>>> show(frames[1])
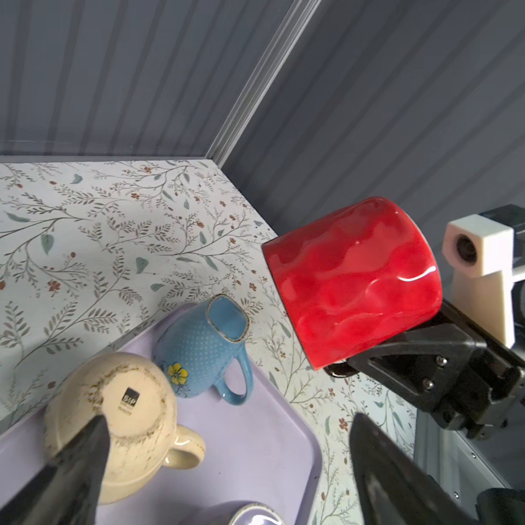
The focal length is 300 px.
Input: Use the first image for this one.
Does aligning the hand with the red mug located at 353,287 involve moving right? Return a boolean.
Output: True
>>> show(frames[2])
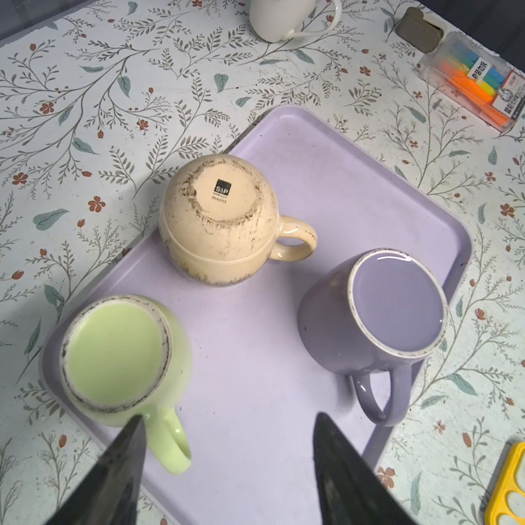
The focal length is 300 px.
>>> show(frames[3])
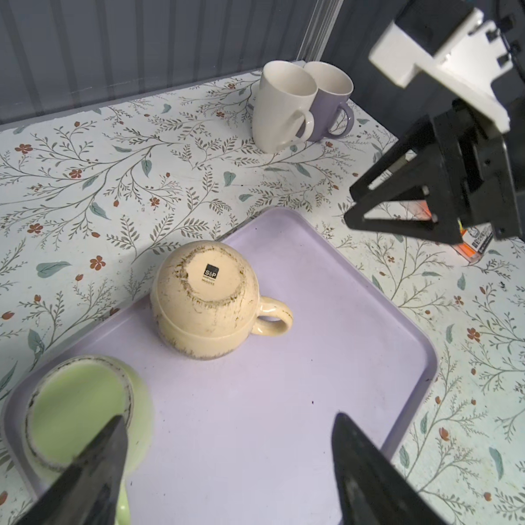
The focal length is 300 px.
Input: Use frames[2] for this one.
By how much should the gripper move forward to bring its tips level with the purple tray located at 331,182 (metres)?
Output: 0.281
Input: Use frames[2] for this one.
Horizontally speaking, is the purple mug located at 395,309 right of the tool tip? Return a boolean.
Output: True
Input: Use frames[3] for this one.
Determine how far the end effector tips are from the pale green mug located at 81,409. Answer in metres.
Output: 0.117
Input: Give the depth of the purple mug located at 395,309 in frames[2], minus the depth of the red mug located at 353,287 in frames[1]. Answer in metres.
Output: 0.042
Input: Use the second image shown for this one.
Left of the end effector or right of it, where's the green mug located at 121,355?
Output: left
